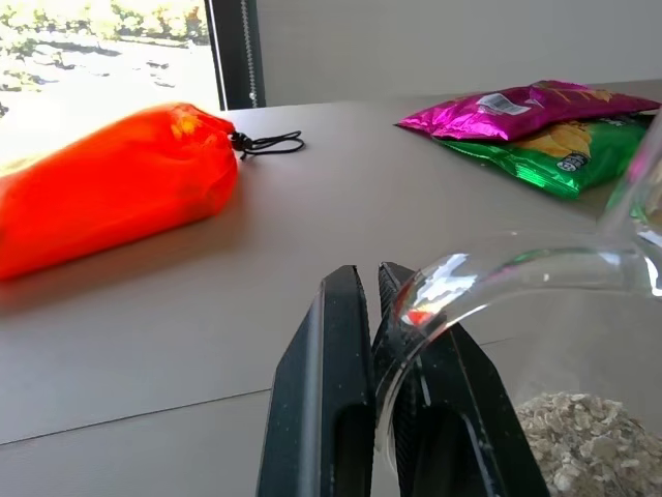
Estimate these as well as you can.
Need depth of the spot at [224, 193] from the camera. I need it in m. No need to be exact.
In camera coordinates, the spot at [224, 193] has a depth of 0.28 m.
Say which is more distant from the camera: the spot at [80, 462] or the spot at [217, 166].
Of the spot at [80, 462] and the spot at [217, 166], the camera is farther from the spot at [217, 166].
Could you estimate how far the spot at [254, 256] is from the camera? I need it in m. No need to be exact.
The depth of the spot at [254, 256] is 0.24 m.
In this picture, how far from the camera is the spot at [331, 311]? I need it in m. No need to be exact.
Looking through the camera, the spot at [331, 311] is about 0.07 m away.
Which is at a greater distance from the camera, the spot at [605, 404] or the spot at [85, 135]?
Of the spot at [605, 404] and the spot at [85, 135], the one farther from the camera is the spot at [85, 135].
